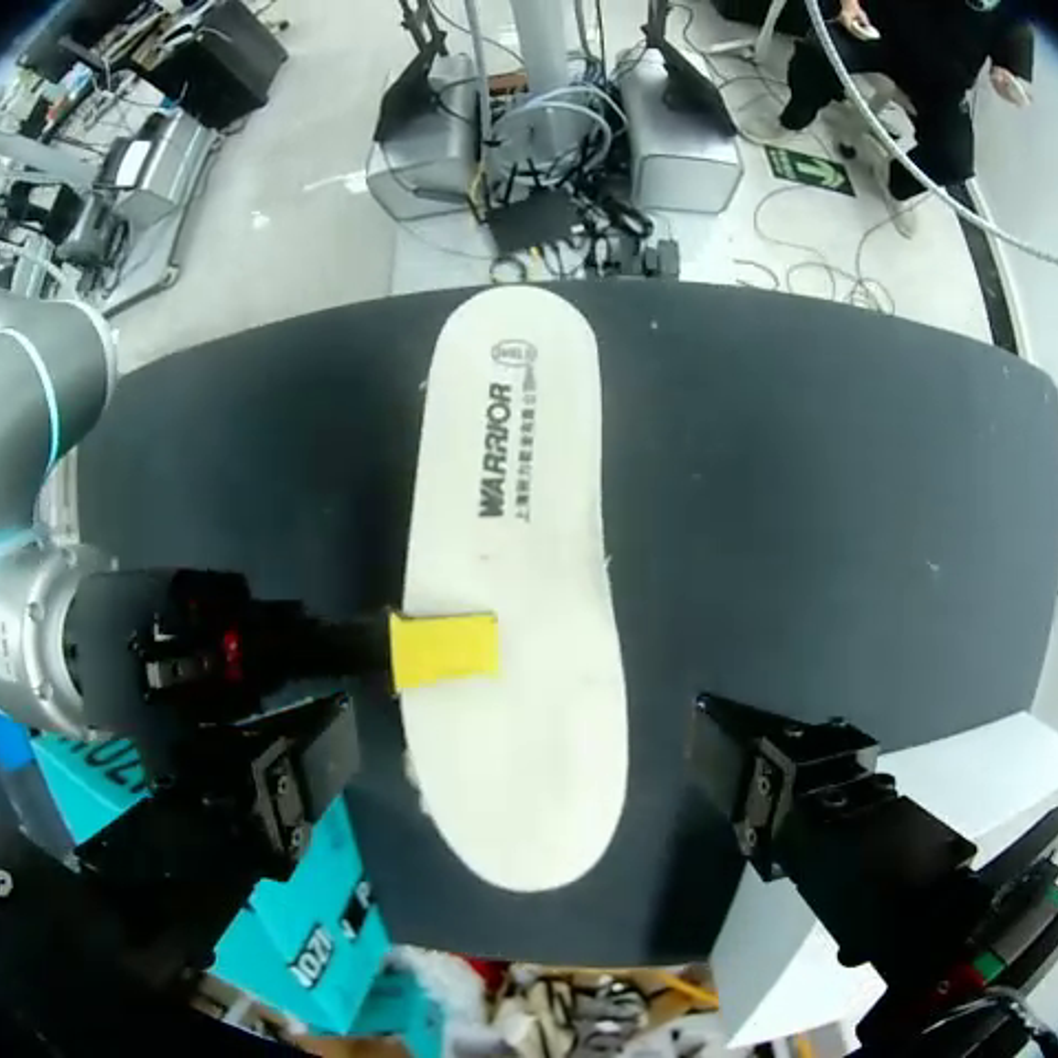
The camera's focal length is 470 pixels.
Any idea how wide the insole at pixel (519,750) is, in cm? 7.3 cm.
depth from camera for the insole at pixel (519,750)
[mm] 162 mm.
